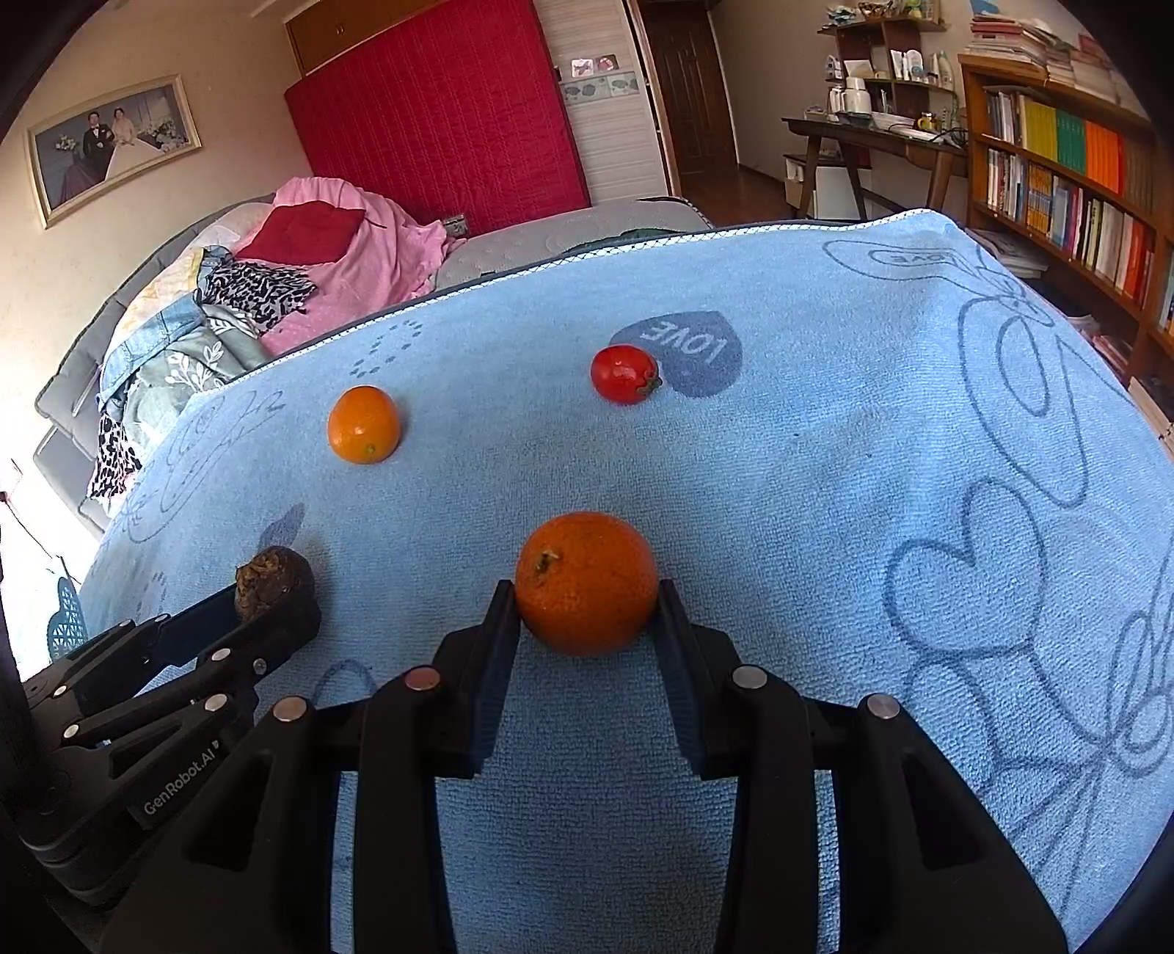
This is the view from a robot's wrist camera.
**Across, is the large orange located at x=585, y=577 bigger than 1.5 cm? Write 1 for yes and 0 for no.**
1

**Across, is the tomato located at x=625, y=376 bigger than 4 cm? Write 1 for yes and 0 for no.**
0

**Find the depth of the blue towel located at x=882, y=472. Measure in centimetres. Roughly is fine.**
13 cm

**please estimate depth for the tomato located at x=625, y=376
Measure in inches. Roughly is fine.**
7 in

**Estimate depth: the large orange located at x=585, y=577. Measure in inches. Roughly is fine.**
4 in

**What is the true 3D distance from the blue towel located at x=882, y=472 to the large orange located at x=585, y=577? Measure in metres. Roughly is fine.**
0.11 m

